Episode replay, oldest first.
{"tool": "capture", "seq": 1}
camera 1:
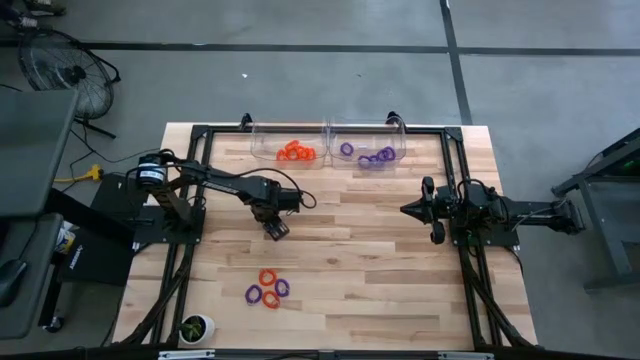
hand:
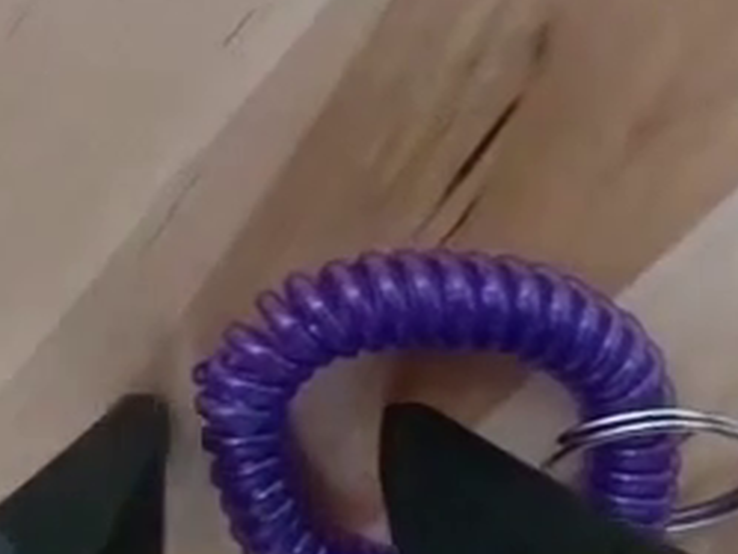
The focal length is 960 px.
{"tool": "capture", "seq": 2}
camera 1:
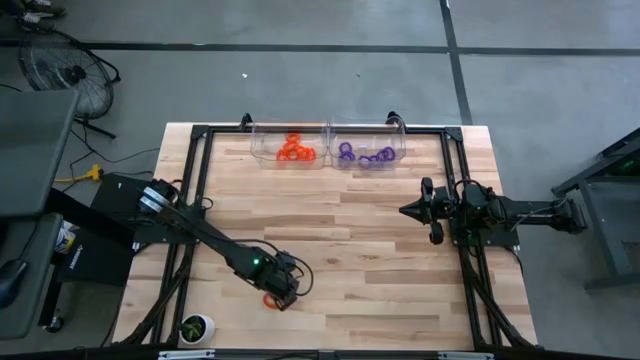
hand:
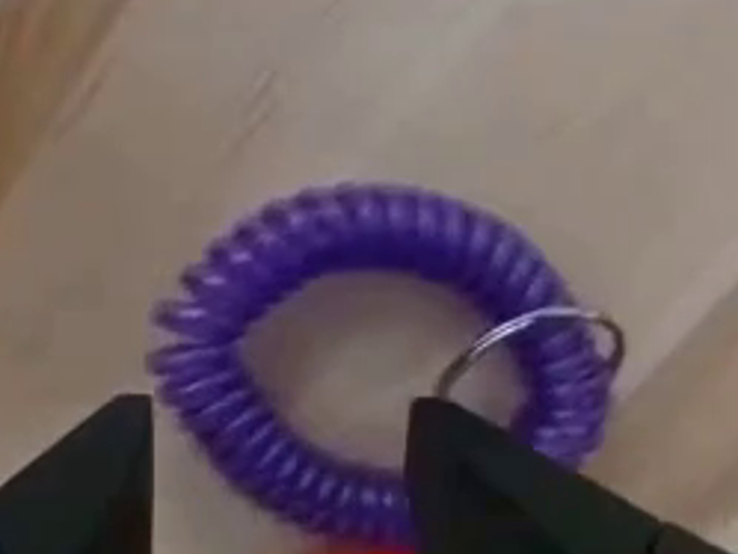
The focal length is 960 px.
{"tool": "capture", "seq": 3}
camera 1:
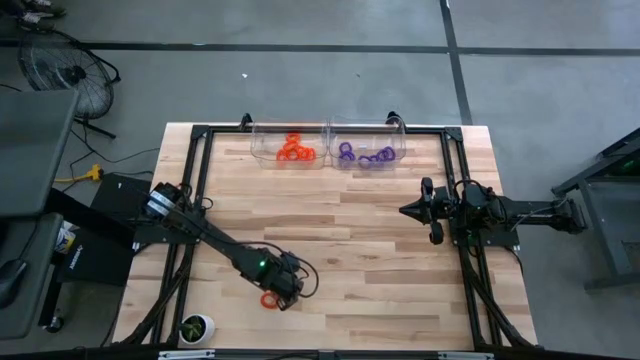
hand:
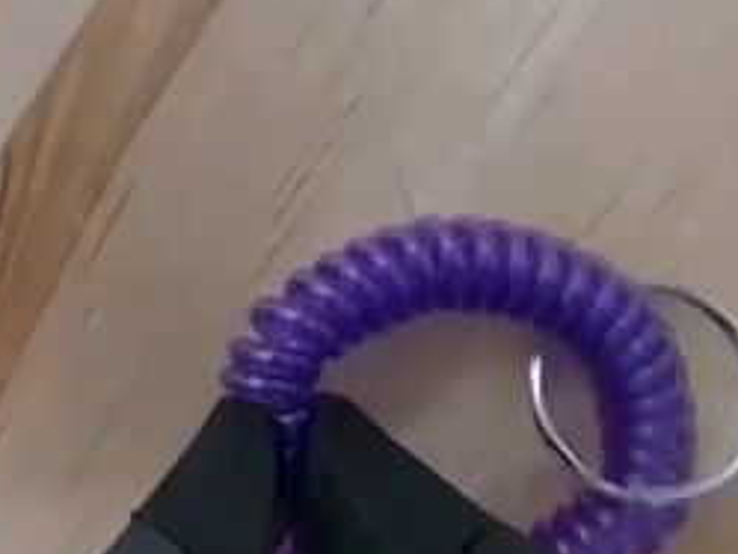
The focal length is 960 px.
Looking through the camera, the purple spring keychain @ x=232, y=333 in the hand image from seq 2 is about 11.1 cm away.
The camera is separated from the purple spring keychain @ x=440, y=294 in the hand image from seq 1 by 8.9 cm.
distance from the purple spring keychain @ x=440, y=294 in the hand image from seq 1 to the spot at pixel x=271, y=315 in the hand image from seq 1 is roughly 1.6 cm
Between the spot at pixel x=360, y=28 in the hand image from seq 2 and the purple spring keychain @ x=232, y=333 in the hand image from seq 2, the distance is 4.0 cm.
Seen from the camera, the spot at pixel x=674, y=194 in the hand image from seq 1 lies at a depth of 9.5 cm.
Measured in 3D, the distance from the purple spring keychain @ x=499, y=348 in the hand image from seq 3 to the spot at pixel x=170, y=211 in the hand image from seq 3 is 3.8 cm.
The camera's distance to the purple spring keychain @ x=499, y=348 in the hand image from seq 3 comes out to 10.5 cm.
